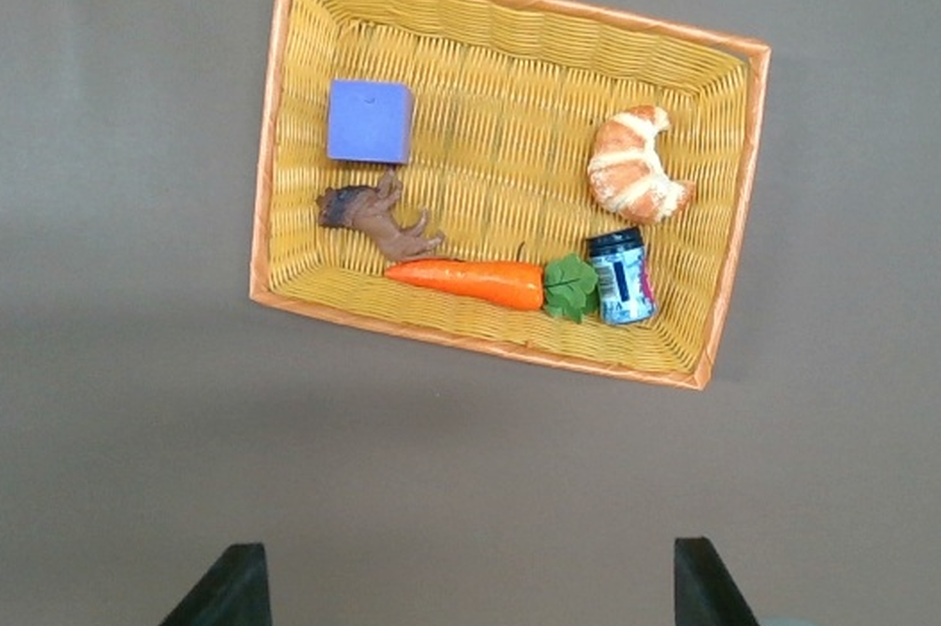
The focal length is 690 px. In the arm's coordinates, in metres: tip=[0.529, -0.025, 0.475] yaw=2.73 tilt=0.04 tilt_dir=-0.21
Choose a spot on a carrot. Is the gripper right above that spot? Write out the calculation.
Carrot: at (502, 282)
Spot straight below the gripper: (525, 304)
Error right in the picture: about -0.019 m
Error up in the picture: about 0.019 m
Picture right, in the arm's axes = (cos(yaw), sin(yaw)) = (cos(2.73), sin(2.73)) = (-0.916, 0.400)
Picture up, in the arm's axes = (-sin(yaw), cos(yaw)) = (-0.400, -0.916)
Move = error right * picture right + error up * picture up = -0.019 * (-0.916, 0.400) + 0.019 * (-0.400, -0.916) = (0.010, -0.025) m
Target = tip + move = (0.529, -0.025) + (0.010, -0.025) = (0.539, -0.050) m
Length of the move = sqrt(0.010^2 + (-0.025)^2) = 0.027 m
Lined up (within 0.02 m)? 0.027 >= 0.02, so no
